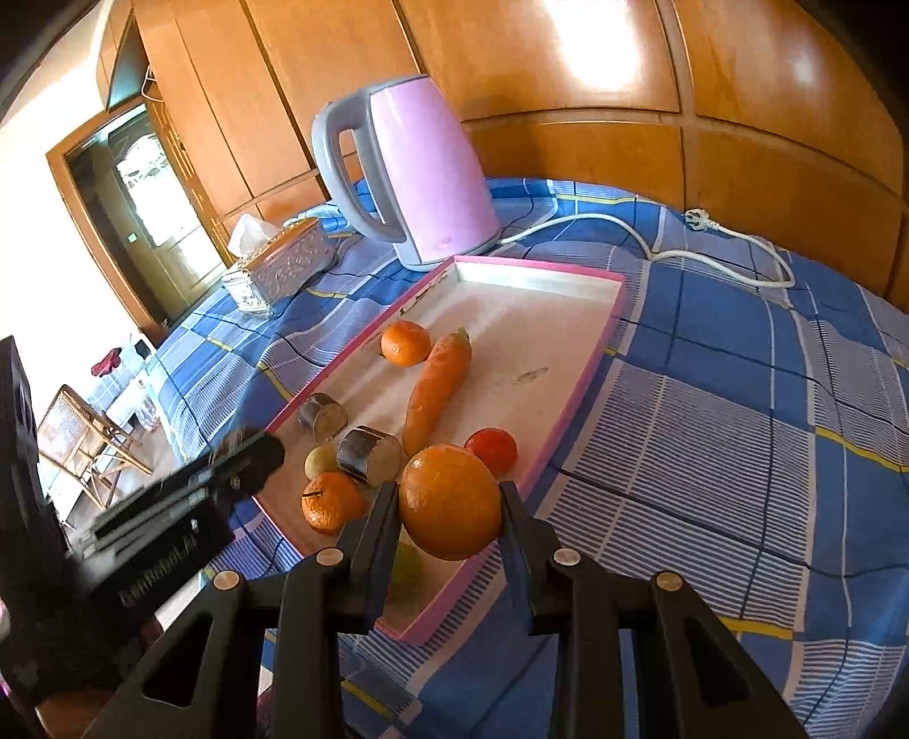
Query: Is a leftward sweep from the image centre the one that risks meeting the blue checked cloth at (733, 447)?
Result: no
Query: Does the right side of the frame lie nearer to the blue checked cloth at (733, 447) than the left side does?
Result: yes
